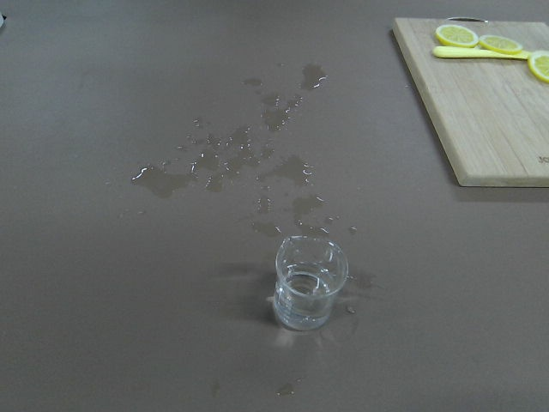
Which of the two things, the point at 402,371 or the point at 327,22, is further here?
the point at 327,22

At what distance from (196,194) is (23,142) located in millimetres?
199

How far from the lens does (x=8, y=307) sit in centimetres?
30.2

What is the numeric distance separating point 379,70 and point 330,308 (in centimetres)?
36.3

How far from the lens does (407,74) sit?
53.1 cm

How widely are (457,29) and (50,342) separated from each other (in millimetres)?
616

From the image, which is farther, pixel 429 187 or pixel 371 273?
pixel 429 187

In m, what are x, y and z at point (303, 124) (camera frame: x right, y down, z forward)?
(0.032, -0.092, 0.456)

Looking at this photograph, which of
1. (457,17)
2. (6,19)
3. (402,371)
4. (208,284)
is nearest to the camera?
(402,371)

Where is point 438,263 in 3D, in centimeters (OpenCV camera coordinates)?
(14.2, 5.1, 34.5)

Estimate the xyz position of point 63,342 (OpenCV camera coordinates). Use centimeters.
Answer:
(-15.4, 10.0, 28.8)

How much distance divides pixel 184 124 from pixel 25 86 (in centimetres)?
20.9

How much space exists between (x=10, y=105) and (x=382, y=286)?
0.451 metres

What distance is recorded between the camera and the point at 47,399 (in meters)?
0.263

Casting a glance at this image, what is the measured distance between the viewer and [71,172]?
0.393m

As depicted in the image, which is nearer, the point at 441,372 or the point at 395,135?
the point at 441,372

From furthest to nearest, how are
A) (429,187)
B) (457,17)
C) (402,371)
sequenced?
(457,17)
(429,187)
(402,371)

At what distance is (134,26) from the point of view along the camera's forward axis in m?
0.581

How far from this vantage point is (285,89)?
19.57 inches

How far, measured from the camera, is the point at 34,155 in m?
0.405

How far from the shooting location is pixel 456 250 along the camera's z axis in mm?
355

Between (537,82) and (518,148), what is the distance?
0.145 metres

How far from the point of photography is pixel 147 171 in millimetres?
398
